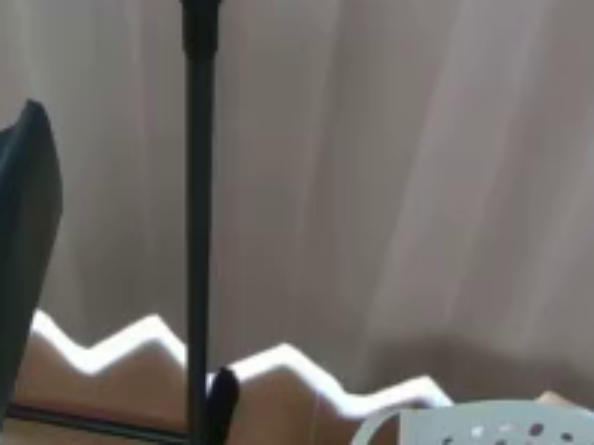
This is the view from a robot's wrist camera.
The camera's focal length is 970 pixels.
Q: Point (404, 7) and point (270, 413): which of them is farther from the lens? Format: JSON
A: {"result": "point (270, 413)"}
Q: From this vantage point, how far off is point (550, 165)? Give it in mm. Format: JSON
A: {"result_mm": 1037}
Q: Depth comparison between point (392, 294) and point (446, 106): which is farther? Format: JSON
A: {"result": "point (392, 294)"}
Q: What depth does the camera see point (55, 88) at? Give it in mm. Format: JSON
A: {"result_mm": 1063}
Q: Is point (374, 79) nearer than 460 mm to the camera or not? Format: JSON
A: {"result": false}
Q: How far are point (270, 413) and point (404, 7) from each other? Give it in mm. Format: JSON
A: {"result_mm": 693}
